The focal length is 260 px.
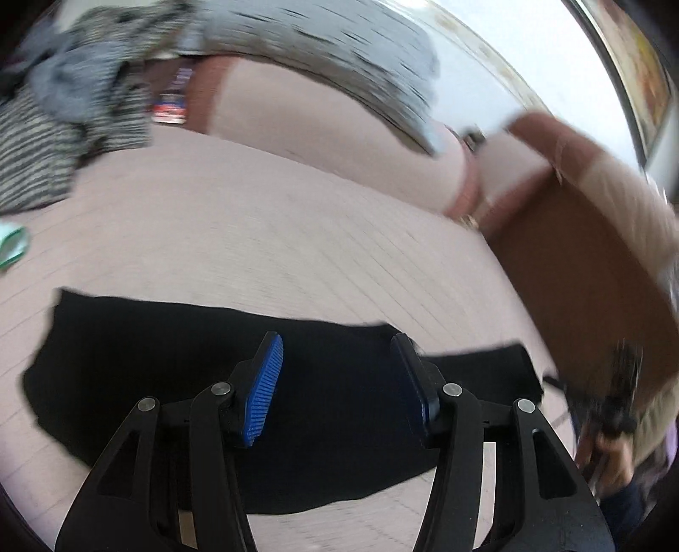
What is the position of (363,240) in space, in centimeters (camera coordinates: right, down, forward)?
(4.2, -5.9, 39.6)

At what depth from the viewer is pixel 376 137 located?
51.9 centimetres

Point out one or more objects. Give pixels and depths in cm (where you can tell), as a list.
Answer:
- striped garment (43,140)
- pink sofa seat (276,238): 31.4 cm
- black pants (178,374): 14.9 cm

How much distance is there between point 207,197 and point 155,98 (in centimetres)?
32.1

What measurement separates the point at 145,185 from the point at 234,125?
27.1 centimetres

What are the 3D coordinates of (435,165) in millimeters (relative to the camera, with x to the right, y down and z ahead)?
(249, -285, 579)

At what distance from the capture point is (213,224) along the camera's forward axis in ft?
0.920

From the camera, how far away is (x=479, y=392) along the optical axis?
272mm

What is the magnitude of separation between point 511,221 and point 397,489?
0.846 meters

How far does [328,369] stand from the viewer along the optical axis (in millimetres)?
213

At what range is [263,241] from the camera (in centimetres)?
30.1

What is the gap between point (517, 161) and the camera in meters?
0.634

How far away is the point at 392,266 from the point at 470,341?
171 millimetres

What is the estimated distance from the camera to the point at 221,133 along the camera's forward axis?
17.75 inches

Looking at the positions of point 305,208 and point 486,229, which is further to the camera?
point 486,229

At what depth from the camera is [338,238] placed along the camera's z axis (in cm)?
37.2

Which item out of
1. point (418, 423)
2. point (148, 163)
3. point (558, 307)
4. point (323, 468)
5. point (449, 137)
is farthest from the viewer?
point (449, 137)

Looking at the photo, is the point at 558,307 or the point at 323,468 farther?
the point at 558,307
